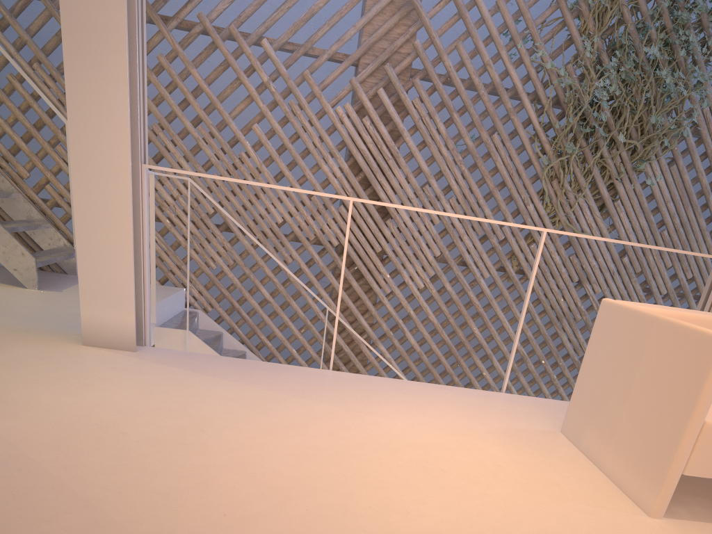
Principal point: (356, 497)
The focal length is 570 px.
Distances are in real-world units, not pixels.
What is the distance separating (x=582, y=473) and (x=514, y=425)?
1.02 ft

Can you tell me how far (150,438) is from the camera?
1.11 m

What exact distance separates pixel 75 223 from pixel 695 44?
295cm

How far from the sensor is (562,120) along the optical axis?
4.00 m

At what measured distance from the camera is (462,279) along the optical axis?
3050 mm

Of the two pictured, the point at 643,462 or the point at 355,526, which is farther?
the point at 643,462

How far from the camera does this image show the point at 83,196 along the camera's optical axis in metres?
1.48

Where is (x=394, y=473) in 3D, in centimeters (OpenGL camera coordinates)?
(8, 5, -113)

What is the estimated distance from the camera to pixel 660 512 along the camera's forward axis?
1.10 meters

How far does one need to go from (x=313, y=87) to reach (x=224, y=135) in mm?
1699

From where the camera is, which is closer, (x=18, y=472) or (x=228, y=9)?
(x=18, y=472)

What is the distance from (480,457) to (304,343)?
2.03 metres

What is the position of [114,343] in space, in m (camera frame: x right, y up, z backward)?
(-0.70, 0.44, -1.65)

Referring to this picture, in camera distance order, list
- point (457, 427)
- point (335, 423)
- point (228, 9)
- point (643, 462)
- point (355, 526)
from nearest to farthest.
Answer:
1. point (355, 526)
2. point (643, 462)
3. point (335, 423)
4. point (457, 427)
5. point (228, 9)

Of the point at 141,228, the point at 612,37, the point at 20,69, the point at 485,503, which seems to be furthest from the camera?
the point at 612,37

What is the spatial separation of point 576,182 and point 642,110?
40cm

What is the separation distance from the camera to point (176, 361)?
1.64m

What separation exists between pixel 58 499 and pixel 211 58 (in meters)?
4.13

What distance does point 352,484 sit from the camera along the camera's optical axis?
1.06 meters

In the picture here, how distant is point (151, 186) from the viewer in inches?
83.3

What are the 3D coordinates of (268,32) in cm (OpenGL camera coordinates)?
(-57, 302, -372)

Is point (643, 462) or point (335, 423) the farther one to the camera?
point (335, 423)

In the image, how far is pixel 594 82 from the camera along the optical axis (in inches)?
107
